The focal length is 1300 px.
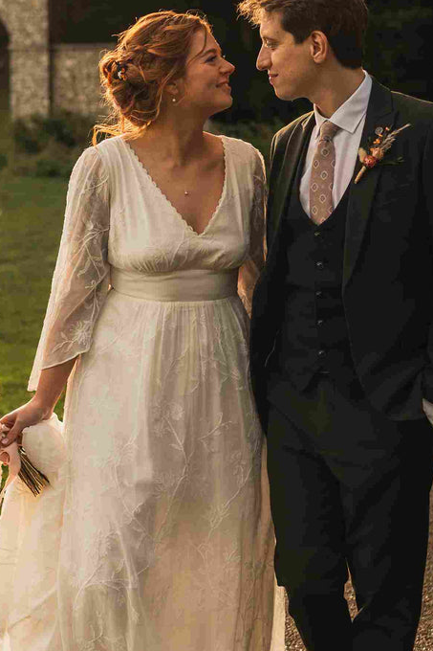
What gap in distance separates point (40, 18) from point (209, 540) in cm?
2859

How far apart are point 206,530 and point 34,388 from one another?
2.31 ft

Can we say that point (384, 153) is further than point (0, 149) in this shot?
No

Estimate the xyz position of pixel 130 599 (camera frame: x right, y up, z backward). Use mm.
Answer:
(-239, -762, -3602)

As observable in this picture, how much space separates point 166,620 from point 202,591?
132 millimetres

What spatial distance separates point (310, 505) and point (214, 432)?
34 centimetres

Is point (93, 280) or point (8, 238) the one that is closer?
point (93, 280)

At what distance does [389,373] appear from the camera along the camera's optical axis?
349 centimetres

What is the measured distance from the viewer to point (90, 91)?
30.7 meters

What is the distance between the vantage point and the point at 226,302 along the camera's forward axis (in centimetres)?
382

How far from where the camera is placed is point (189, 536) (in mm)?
3730

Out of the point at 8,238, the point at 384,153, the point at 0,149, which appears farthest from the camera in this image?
the point at 0,149

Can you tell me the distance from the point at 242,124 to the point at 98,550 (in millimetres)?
26818

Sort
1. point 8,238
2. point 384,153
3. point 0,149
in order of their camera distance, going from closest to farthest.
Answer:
point 384,153, point 8,238, point 0,149

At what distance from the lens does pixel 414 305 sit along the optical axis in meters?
3.53

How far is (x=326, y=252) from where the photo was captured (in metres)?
3.58

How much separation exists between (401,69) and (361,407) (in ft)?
96.6

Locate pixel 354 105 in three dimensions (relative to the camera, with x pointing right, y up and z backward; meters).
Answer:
(0.38, 0.61, -3.64)

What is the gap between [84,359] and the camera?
3838mm

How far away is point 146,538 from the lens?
3648mm

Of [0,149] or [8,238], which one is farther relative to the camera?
[0,149]

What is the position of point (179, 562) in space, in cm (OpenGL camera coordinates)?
(-11, -68, -371)

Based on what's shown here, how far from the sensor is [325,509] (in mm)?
3635
